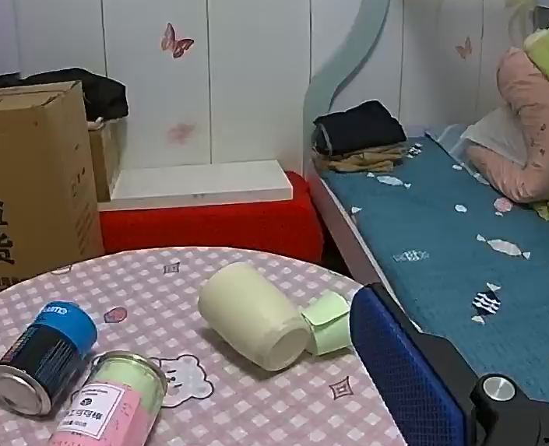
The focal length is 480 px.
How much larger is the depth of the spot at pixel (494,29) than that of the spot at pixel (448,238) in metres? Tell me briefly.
My estimate is 0.57 m.
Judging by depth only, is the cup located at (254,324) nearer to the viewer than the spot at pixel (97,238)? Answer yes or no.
yes
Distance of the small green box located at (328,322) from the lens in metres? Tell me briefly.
0.47 m, roughly.
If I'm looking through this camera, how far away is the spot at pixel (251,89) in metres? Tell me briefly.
Depth: 1.83 m.
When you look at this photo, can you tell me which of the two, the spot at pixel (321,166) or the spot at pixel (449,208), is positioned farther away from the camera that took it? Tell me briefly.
That would be the spot at pixel (321,166).
